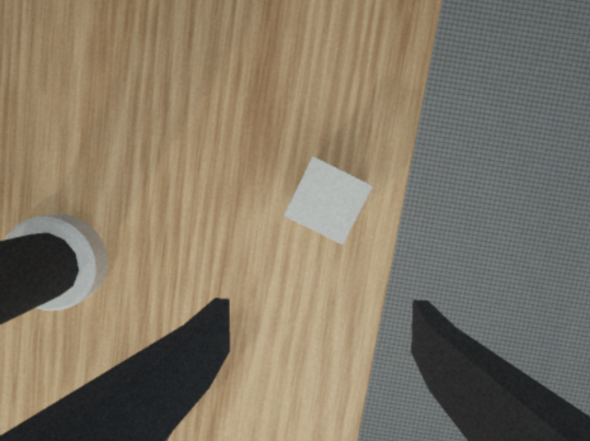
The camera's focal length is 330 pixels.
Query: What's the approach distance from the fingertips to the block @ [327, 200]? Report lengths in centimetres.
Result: 14.9 centimetres
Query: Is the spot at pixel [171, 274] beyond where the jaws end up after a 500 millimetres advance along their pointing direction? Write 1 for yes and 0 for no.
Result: 0
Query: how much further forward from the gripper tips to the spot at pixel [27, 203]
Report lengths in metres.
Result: 0.205 metres
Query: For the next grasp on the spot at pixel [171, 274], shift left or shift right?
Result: Left
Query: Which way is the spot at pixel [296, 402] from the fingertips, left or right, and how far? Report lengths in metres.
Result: 0.029 metres to the left
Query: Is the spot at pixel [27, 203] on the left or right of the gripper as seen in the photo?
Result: Left
